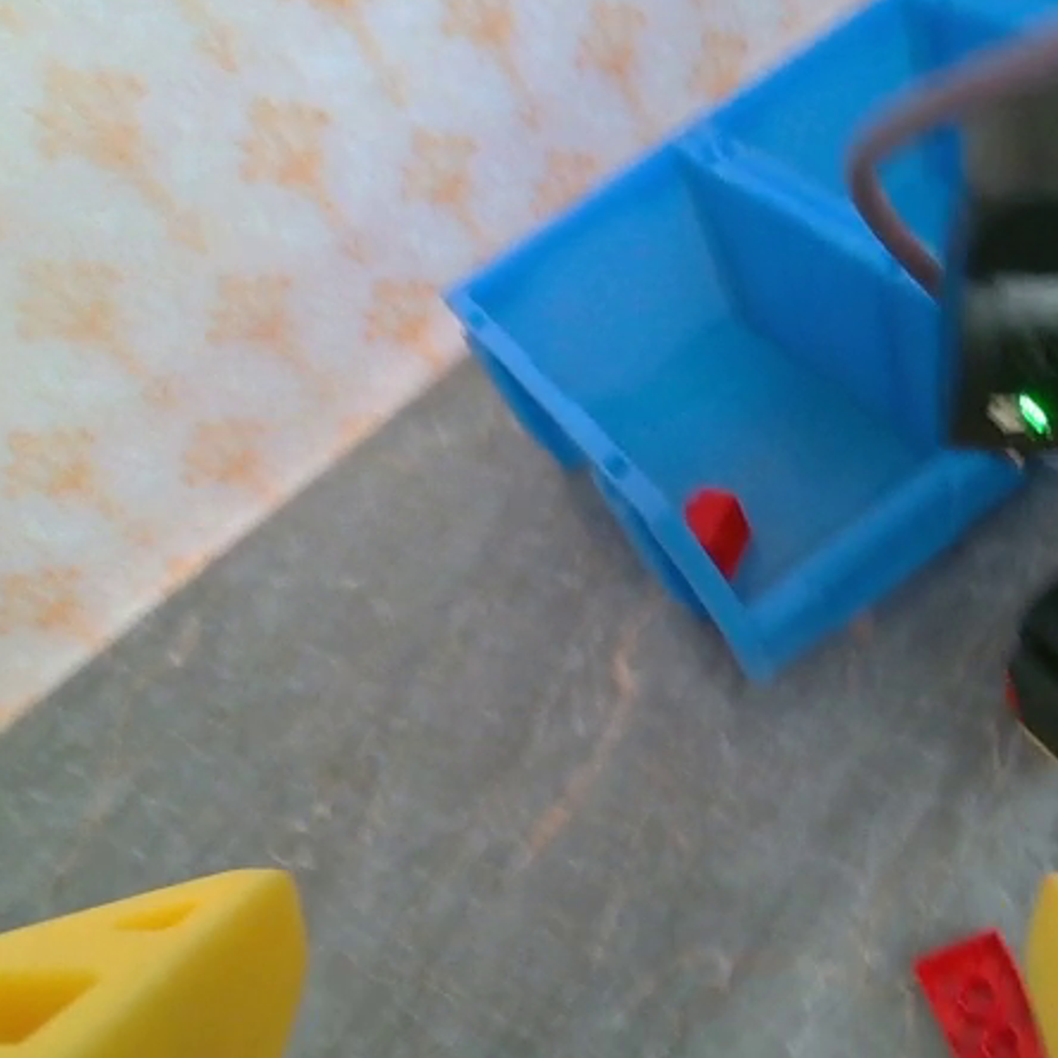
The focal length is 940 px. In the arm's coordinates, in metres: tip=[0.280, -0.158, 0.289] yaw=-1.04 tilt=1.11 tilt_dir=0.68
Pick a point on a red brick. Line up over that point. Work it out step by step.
Red brick: at (987, 1018)
Where the gripper would land: below the picture
Error right in the picture ≈ 0.033 m
Error up in the picture ≈ 0.035 m
Picture right, in the arm's axes = (cos(yaw), sin(yaw)) = (cos(-1.04), sin(-1.04)) = (0.506, -0.862)
Picture up, in the arm's axes = (-sin(yaw), cos(yaw)) = (0.862, 0.506)
Move = error right * picture right + error up * picture up = 0.033 * (0.506, -0.862) + 0.035 * (0.862, 0.506) = (0.047, -0.011) m
Target = tip + move = (0.280, -0.158) + (0.047, -0.011) = (0.327, -0.169) m
Length of the move = sqrt(0.047^2 + (-0.011)^2) = 0.048 m
Lined up before the move (within 0.02 m)? 0.048 >= 0.02, so no
